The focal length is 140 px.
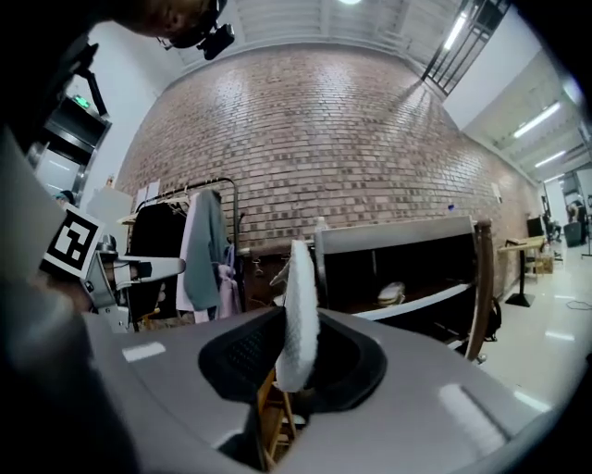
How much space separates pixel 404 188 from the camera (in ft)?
3.08

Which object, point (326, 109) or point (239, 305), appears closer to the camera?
point (239, 305)

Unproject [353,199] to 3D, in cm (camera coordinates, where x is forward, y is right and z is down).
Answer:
(94.0, 40.3, -26.8)

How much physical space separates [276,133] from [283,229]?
33.88 inches

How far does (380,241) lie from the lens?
415 millimetres

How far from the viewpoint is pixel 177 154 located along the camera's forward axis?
42.96 inches

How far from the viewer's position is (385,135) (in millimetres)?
1017

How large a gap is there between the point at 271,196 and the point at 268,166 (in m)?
0.27

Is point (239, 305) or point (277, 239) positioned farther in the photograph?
point (277, 239)

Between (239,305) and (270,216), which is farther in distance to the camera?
(270,216)

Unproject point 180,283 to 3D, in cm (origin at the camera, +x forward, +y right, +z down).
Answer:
(44.1, -45.7, 18.4)

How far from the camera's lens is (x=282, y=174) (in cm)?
98.7

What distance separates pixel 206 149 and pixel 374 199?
153.8 cm

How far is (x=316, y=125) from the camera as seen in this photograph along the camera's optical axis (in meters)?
1.05

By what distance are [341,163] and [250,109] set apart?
1.14 metres

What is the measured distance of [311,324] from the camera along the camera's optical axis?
7.9 cm

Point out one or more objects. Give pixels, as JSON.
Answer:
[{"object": "slipper", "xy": [301, 309]}]

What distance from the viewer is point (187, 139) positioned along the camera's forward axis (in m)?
1.11
